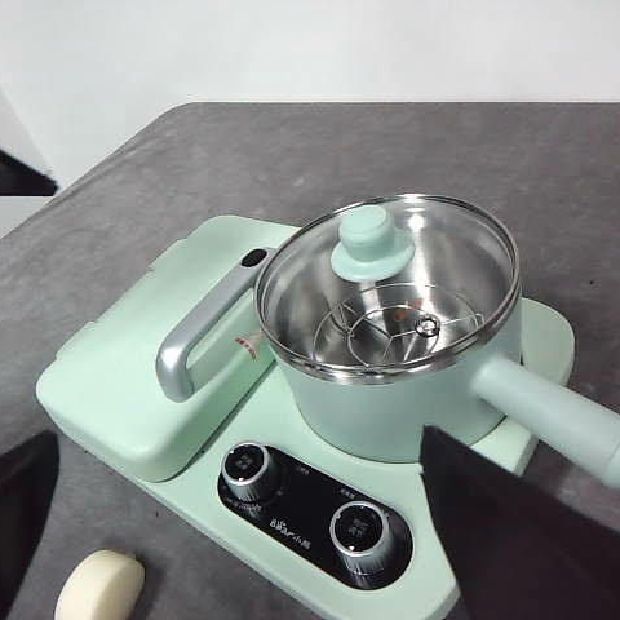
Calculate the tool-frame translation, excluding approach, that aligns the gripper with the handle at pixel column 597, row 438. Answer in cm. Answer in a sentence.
The in-plane displacement from the gripper axis to the handle at pixel column 597, row 438 amounts to 16.0 centimeters to the right and 7.8 centimeters down.

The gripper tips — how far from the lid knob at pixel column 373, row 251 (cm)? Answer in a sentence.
The lid knob at pixel column 373, row 251 is located 22.6 centimeters from the end effector's fingertips.

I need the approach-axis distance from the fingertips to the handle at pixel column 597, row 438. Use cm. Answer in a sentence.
Only counting the approach direction, the handle at pixel column 597, row 438 is forward of the fingertip plane by 12.0 centimeters.

